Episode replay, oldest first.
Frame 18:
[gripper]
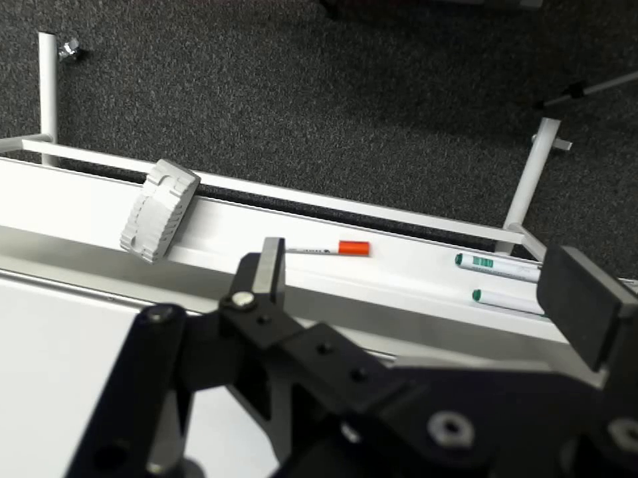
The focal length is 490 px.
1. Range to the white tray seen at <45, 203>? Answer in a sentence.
The camera is 68.7 cm from the white tray seen at <45, 203>.
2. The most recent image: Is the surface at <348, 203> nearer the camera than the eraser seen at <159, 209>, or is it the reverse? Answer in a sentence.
The nearer one is the eraser seen at <159, 209>.
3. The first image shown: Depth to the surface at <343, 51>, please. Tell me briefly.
118.7 cm, roughly.
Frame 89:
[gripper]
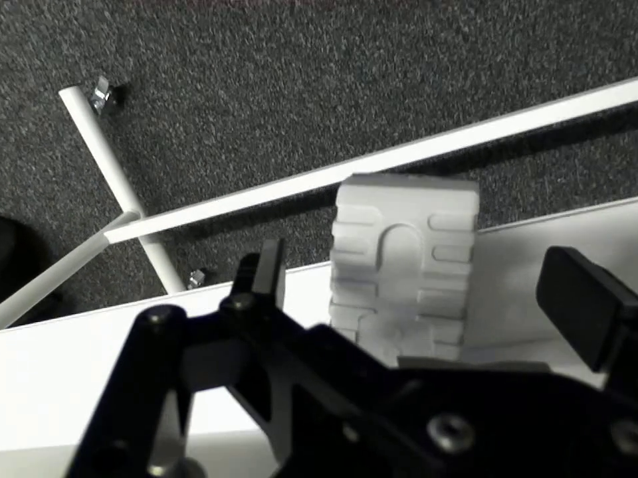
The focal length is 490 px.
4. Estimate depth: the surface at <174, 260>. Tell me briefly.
110.3 cm or so.
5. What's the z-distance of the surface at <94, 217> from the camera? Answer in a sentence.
The camera is 108.9 cm from the surface at <94, 217>.
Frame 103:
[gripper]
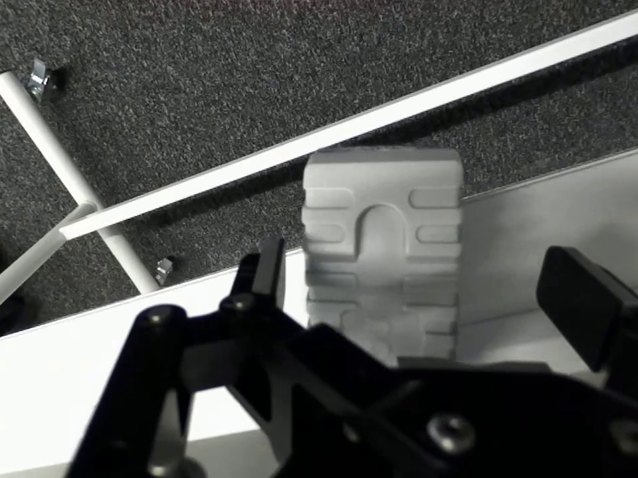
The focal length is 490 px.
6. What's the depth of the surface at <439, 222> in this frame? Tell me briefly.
15.3 cm or so.
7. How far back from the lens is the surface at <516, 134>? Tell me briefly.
84.5 cm.
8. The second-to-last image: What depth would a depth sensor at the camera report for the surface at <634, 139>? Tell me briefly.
Around 79.7 cm.
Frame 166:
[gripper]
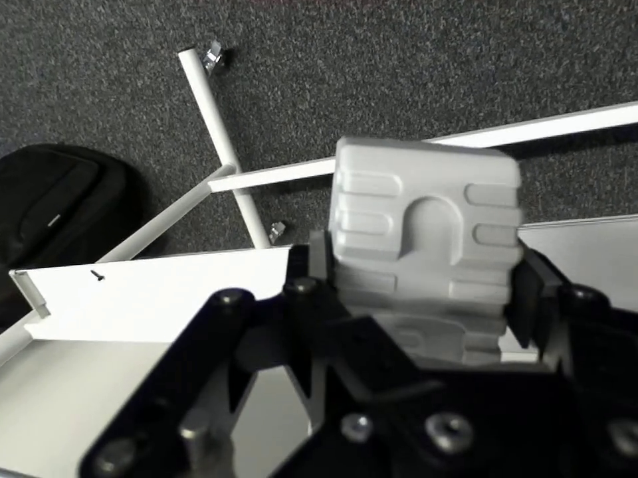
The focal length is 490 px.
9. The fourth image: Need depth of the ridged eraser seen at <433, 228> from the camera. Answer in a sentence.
The camera is 15.5 cm from the ridged eraser seen at <433, 228>.
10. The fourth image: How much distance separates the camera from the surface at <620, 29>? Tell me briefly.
Somewhere near 79.0 cm.
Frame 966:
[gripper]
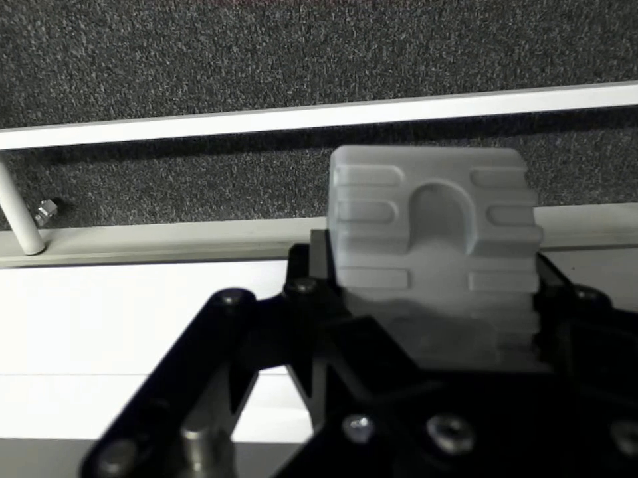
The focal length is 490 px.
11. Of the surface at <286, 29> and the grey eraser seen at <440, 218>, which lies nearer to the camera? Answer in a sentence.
The nearer one is the grey eraser seen at <440, 218>.
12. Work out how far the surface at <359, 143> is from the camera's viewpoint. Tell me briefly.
85.1 cm, roughly.
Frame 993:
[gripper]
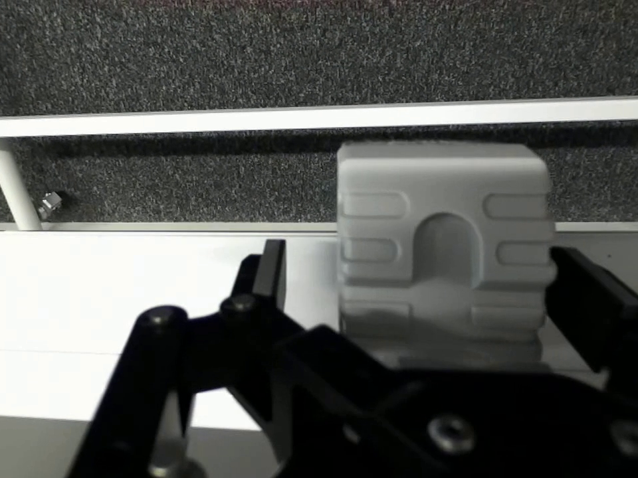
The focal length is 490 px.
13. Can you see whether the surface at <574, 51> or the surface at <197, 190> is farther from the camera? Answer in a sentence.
The surface at <197, 190> is the farther one.
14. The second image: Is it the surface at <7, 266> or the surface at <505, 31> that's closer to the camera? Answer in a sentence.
The surface at <505, 31> is closer.
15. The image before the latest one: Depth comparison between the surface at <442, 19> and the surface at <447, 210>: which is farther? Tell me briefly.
The surface at <442, 19>.
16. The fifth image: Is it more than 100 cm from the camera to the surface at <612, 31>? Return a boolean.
false
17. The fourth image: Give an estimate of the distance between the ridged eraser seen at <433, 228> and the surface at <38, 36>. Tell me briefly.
Approximately 136.9 cm.
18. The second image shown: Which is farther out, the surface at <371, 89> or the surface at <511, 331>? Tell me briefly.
the surface at <371, 89>
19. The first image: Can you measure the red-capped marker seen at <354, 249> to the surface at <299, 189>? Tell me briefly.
Somewhere around 69.2 cm.
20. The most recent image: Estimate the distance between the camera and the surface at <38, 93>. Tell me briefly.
Approximately 85.7 cm.
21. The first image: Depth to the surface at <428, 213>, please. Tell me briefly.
127.9 cm, roughly.
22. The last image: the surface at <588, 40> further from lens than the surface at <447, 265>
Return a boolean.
true
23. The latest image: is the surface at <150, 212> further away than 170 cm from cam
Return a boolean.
false
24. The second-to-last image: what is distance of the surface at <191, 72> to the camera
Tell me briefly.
81.1 cm or so.
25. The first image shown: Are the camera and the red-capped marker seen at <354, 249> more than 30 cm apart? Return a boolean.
true
